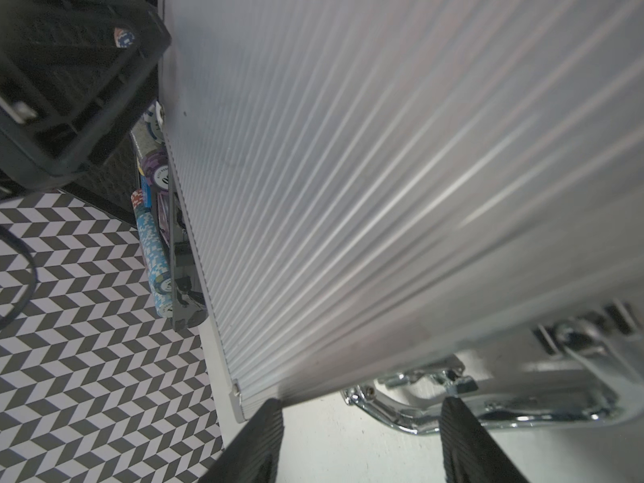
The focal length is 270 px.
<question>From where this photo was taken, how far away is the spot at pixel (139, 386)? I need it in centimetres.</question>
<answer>The spot at pixel (139, 386) sits about 60.5 centimeters away.</answer>
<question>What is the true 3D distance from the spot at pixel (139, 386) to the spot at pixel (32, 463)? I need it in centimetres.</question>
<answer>~16.9 centimeters</answer>
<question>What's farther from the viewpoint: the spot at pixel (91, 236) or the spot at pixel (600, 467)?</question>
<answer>Looks like the spot at pixel (91, 236).</answer>
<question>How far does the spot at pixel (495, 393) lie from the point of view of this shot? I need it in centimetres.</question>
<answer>It's 9.6 centimeters away.</answer>
